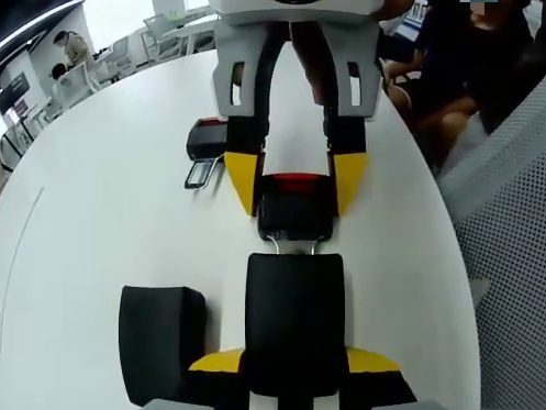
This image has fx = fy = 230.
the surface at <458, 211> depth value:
7 inches
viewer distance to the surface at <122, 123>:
12 inches
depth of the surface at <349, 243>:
6 inches
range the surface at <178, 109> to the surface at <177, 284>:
10 inches
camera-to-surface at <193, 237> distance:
7 inches
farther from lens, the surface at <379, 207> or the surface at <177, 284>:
the surface at <379, 207>
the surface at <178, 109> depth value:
12 inches
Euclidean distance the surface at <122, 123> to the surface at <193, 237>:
11 inches
